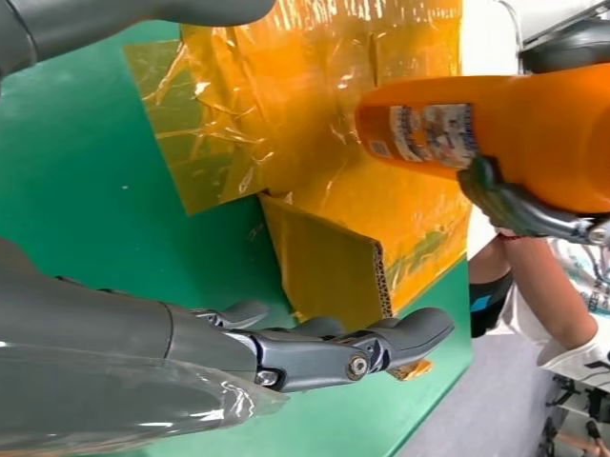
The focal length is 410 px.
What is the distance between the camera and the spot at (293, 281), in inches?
14in
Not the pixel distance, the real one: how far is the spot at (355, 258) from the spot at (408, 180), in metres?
0.27m
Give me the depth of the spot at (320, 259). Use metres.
0.30m
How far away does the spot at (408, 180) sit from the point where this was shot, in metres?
0.51m
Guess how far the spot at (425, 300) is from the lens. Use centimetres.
60cm
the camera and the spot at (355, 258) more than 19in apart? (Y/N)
N
